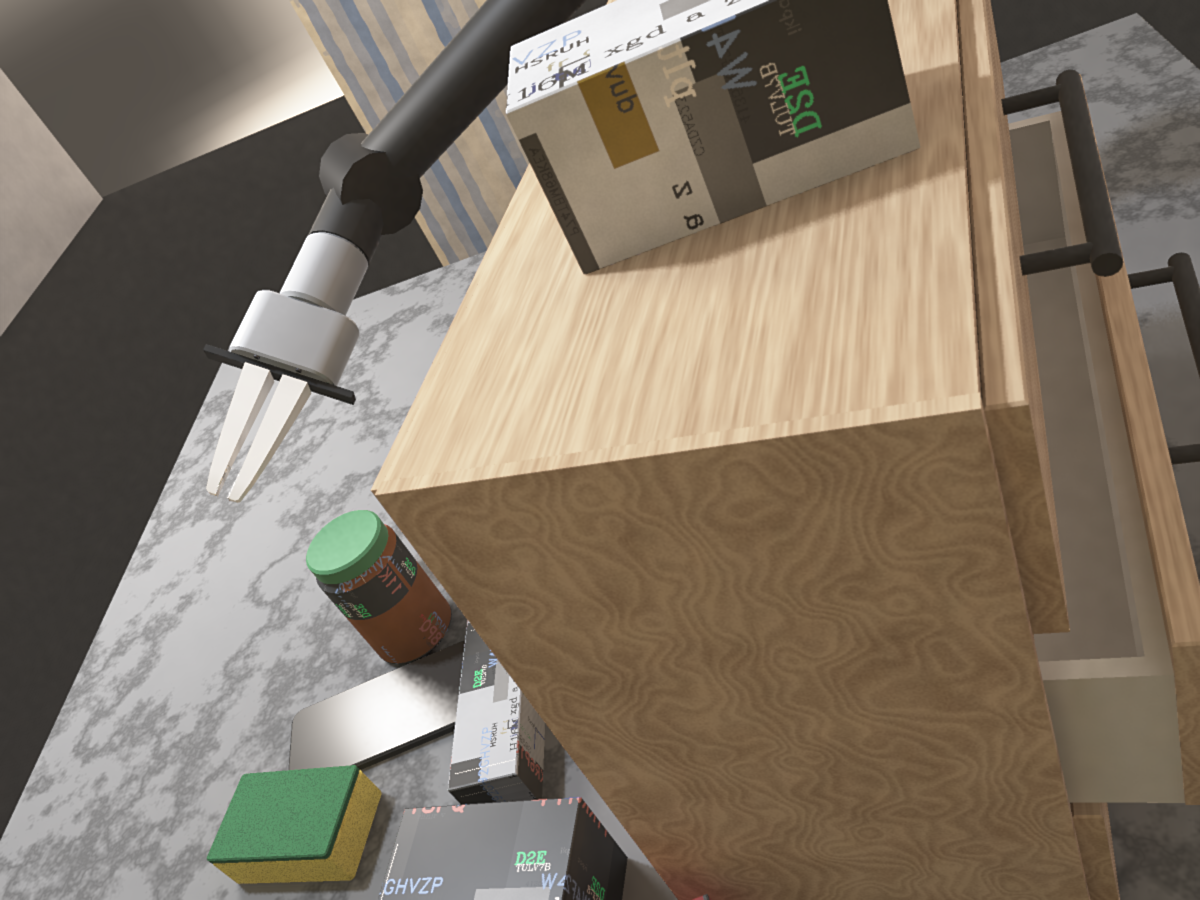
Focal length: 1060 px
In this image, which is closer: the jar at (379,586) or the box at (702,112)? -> The box is nearer.
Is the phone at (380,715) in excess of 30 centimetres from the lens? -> Yes.
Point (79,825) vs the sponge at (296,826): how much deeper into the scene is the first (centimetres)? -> It's 13.7 centimetres farther away.
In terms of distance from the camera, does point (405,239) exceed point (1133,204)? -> Yes.
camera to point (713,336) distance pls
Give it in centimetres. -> 35.6 centimetres.
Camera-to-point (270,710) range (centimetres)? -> Roughly 84.7 centimetres from the viewpoint.
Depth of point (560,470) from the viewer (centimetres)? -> About 33.6 centimetres.
